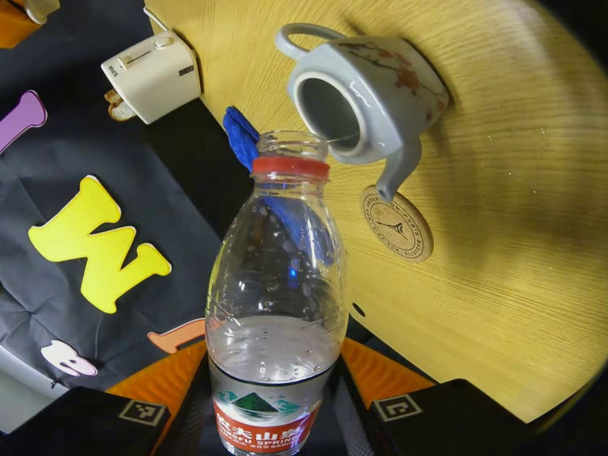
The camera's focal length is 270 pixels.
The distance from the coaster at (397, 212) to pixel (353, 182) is 68 millimeters.
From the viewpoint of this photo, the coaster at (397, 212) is 260 millimeters away.
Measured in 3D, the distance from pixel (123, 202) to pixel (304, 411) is 598 millimeters.
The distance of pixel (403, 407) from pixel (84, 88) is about 792 millimeters.
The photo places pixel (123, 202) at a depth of 493 millimeters.
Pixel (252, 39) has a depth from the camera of 216 millimeters.
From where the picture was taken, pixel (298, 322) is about 90 millimeters away.
